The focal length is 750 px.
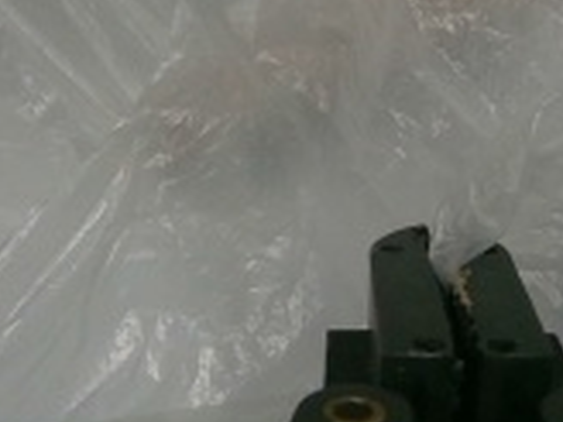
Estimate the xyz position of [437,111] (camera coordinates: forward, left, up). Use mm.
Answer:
(155, -33, 21)

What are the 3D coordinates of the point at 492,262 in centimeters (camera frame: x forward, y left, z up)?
(9.1, -2.7, -0.6)

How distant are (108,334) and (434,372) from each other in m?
0.09

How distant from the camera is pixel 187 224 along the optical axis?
0.548 ft

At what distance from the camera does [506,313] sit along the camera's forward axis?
0.08 m

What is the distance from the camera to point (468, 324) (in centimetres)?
8.0

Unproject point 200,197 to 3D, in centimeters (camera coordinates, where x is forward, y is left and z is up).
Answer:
(16.9, 1.7, 0.3)

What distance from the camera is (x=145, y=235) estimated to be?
166mm

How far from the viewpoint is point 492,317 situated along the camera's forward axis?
0.259ft

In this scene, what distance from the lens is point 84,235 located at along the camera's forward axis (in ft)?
0.54

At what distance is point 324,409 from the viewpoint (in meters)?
0.07

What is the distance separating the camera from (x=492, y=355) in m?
0.07

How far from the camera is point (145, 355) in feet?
0.47
